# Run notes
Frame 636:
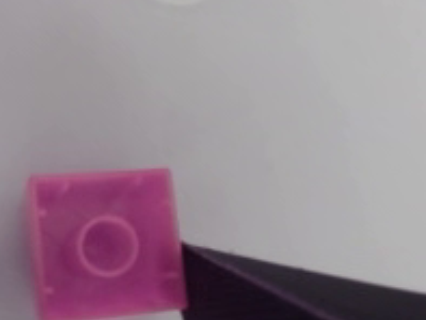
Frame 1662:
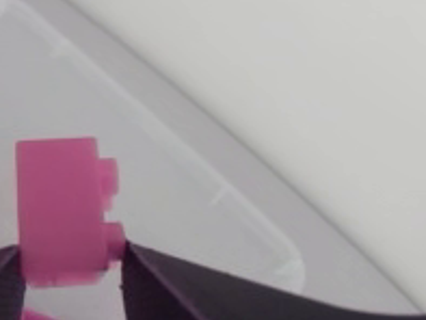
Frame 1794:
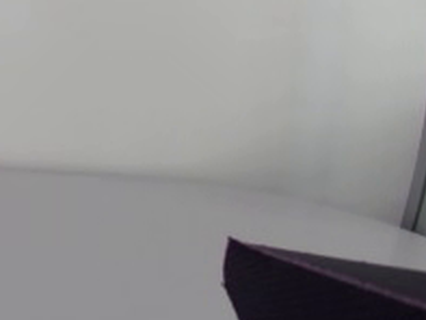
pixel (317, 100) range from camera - 878 millimetres
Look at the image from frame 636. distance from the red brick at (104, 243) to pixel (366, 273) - 91 millimetres
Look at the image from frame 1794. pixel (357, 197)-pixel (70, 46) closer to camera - Pixel (70, 46)
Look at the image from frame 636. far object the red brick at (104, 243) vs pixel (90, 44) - Pixel (90, 44)
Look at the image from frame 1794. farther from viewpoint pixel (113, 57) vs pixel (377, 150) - Pixel (377, 150)
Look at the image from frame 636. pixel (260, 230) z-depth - 141 millimetres
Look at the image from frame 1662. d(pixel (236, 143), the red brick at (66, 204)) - 558 millimetres
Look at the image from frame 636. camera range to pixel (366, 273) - 155 millimetres
